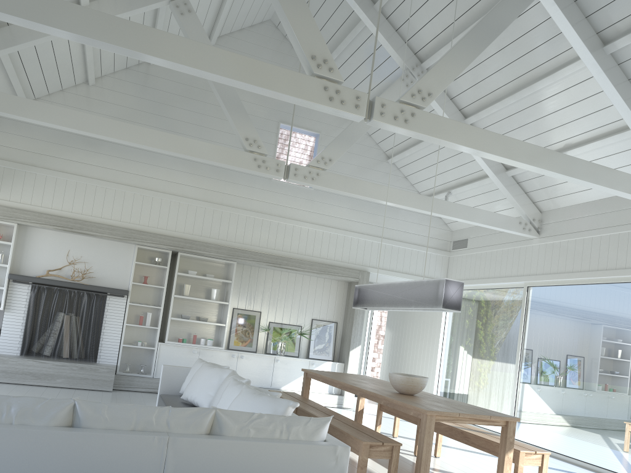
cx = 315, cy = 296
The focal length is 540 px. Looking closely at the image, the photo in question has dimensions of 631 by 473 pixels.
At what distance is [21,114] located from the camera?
18.8 ft

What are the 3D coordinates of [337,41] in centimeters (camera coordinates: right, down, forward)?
(35, -391, 835)

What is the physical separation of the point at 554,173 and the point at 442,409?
2.66 metres

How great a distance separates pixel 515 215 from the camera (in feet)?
28.4

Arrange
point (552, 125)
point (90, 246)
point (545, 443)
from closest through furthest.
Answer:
1. point (552, 125)
2. point (545, 443)
3. point (90, 246)

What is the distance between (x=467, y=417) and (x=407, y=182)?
21.1ft

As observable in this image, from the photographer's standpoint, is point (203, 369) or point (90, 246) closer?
point (203, 369)

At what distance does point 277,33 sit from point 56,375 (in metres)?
6.47

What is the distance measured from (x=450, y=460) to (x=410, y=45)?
17.8ft

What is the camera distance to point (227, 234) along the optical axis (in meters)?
8.79

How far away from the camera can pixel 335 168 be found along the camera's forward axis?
947 centimetres

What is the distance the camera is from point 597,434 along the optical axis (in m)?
6.74

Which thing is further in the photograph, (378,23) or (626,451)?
(626,451)

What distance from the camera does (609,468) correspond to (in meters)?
6.51

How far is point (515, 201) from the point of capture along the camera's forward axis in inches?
315

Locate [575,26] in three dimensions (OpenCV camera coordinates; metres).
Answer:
(2.58, -2.68, 5.39)

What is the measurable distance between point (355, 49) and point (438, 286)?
4.96 meters

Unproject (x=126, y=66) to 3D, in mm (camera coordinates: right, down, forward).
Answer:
(-2872, -3488, 8259)

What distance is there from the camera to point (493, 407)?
28.3 ft

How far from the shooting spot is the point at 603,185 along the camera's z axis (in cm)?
549

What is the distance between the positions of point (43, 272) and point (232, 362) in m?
3.11

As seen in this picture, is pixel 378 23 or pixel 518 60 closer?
pixel 378 23

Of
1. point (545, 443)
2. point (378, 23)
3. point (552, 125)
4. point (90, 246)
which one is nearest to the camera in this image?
point (378, 23)
